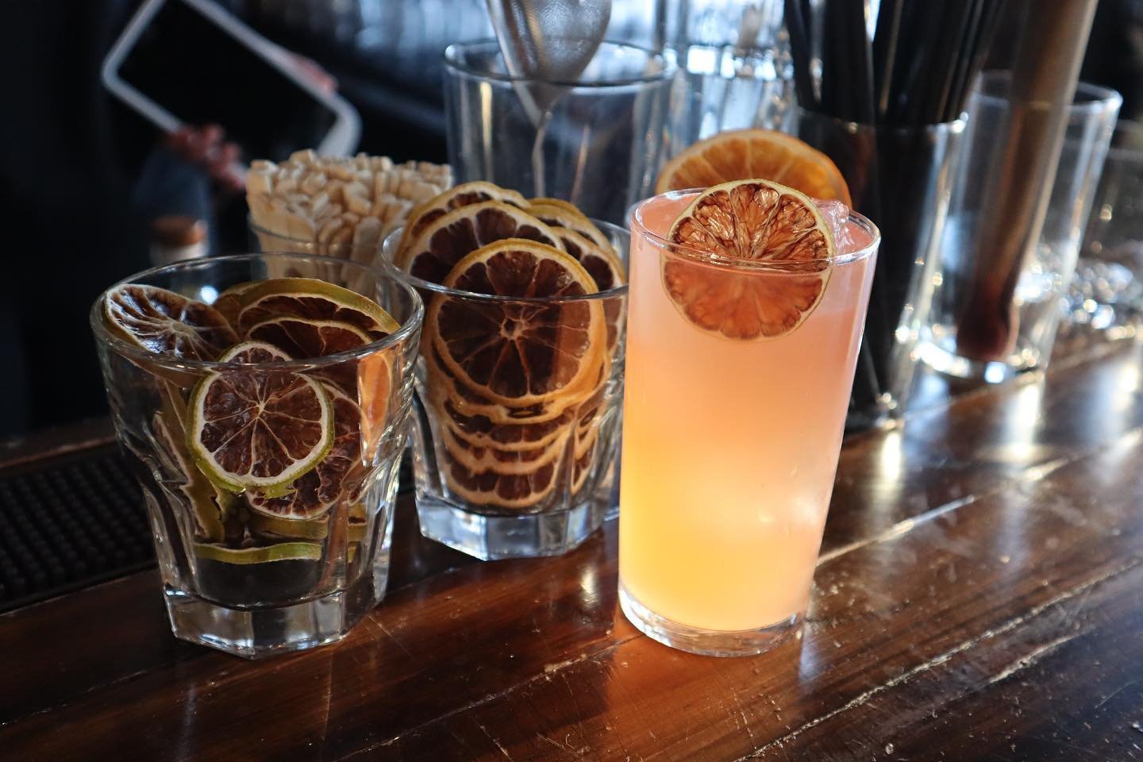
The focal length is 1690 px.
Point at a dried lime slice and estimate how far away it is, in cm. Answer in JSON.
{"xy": [312, 305], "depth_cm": 49.8}
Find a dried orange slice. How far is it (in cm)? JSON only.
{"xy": [756, 163], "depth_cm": 56.0}
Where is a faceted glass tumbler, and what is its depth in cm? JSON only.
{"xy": [265, 535], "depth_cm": 49.2}
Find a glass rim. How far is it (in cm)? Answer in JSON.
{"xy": [267, 366], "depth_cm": 46.4}
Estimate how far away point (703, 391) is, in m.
0.489
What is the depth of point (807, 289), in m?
0.469
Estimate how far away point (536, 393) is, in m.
0.531
